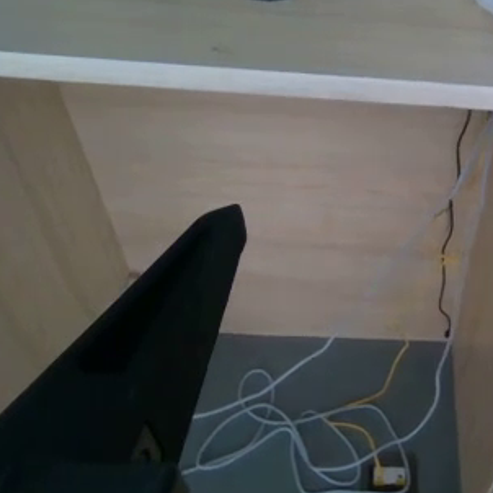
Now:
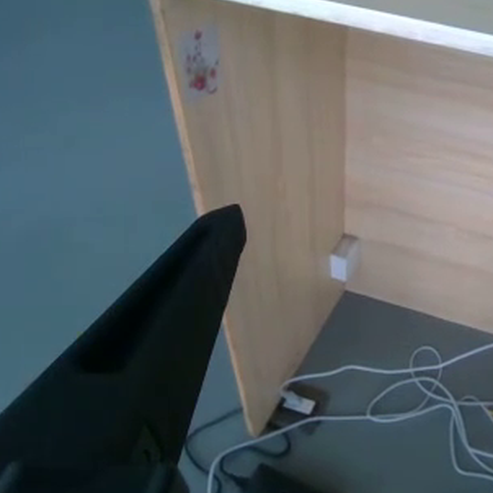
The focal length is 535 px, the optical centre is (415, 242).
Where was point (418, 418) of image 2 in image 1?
[254, 452]
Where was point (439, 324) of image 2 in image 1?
[265, 341]
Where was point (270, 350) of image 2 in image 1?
hidden
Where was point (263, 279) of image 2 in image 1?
[6, 358]
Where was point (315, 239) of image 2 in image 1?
[83, 289]
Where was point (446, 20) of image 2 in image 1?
[13, 45]
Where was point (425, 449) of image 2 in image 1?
[265, 481]
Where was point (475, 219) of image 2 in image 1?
[266, 229]
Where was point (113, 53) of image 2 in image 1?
out of view
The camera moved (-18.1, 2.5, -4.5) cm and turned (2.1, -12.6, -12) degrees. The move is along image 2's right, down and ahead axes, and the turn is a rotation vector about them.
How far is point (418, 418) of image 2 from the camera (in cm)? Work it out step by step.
In image 1: (254, 452)
Lens distortion: small
With the camera's turn undone = (254, 452) rotated by (-2.1, 12.6, 12) degrees = (334, 439)
Disparity in x = 334 - 418 = -84 px
Pixels from centre = 334 - 415 = -81 px
Depth = (focal length × move right - pixels from centre × move ahead) / disparity = (535 × (-18.1) - (-81) × (-4.5)) / (-84) = (-9683.5 - 364.5) / (-84) = -10048 / (-84) = 119.6 cm
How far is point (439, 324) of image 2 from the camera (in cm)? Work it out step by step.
In image 1: (265, 341)
Lens distortion: small
With the camera's turn undone = (265, 341) rotated by (-2.1, 12.6, 12) degrees = (367, 337)
Disparity in x = 367 - 439 = -72 px
Pixels from centre = 367 - 415 = -48 px
Depth = (focal length × move right - pixels from centre × move ahead) / disparity = (535 × (-18.1) - (-48) × (-4.5)) / (-72) = (-9683.5 - 216) / (-72) = -9899.5 / (-72) = 137.5 cm
